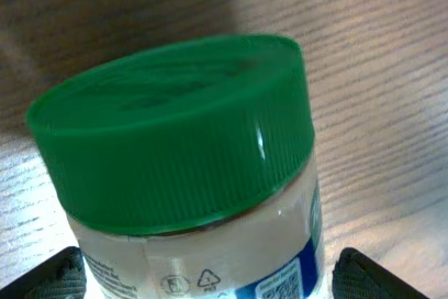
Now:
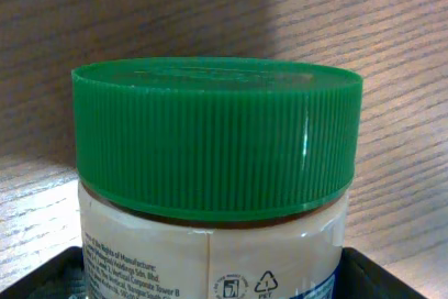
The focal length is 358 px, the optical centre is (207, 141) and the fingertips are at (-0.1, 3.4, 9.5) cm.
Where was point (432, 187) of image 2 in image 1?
[440, 149]
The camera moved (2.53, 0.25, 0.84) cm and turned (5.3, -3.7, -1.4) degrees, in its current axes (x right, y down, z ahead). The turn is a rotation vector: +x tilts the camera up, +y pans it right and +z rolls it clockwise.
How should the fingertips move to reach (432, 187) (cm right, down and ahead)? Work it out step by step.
In image 1: (440, 149)
Lens distortion: small
Without the rotation = (440, 149) rotated by (-5.3, 3.7, 1.4) degrees = (476, 190)
Shift in x = 476 - 432 = 44 px
Pixels from centre = 476 - 207 = 269 px
Depth = (focal length · move right - pixels from centre · move ahead) / shift = (358 · 2.53 - 269 · 0.84) / 44 = (905.74 - 225.96) / 44 = 679.78 / 44 = 15.4 cm
Right of the camera = (x - centre x) · depth / focal length = (432 - 207) · 15.4 / 358 = 9.7 cm
Down from the camera = (y - centre y) · depth / focal length = (187 - 141) · 15.4 / 358 = 2.0 cm
Offset = (right, down, depth) - fingertips = (9.7, 2.0, 15.4) - (-0.1, 3.4, 9.5) = (9.8, -1.4, 5.9) cm
Between the fingers? no
